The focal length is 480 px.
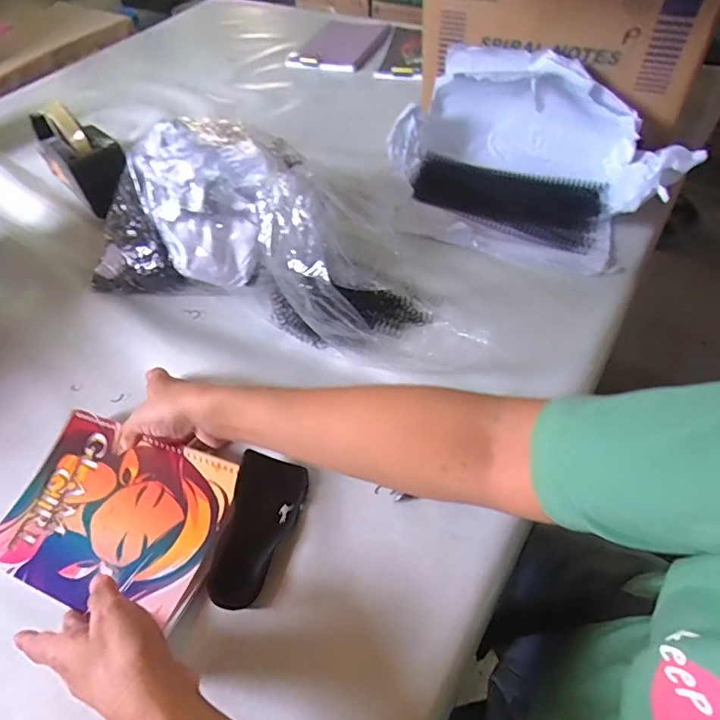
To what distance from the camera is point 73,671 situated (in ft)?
0.91

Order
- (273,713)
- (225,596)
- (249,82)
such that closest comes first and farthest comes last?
(273,713)
(225,596)
(249,82)

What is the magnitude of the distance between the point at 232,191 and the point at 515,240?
1.107 ft

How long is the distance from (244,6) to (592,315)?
122.4 cm

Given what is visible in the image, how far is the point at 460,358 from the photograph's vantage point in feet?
1.60

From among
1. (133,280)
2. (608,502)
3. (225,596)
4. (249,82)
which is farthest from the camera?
(249,82)

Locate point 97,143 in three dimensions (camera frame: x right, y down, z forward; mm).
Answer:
(-370, -305, 673)

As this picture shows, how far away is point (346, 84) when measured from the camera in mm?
865

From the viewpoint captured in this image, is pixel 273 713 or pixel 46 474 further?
pixel 46 474

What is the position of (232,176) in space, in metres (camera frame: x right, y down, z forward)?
(-0.123, -0.177, 0.461)

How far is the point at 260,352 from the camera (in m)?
0.52

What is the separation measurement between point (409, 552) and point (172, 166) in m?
0.42

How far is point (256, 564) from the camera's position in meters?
0.38

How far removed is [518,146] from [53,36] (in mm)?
1520

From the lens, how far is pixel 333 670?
0.34 meters

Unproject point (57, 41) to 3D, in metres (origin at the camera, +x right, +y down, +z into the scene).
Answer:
(-0.902, -0.949, 1.421)

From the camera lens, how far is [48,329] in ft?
1.88

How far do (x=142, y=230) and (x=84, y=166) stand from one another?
0.583 feet

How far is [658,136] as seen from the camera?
61.7 centimetres

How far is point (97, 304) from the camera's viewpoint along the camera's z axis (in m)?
0.58

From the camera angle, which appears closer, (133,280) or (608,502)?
(608,502)

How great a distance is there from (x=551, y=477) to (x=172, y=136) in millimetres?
465

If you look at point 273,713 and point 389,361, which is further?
point 389,361
